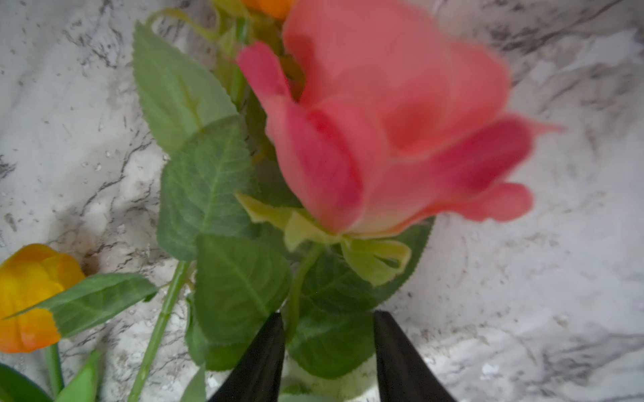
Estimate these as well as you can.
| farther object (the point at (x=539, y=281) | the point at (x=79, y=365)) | the point at (x=79, y=365) |
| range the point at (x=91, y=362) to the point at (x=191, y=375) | 2.0 in |
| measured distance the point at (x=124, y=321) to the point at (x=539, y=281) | 8.0 in |
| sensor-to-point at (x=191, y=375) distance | 4.9 in |
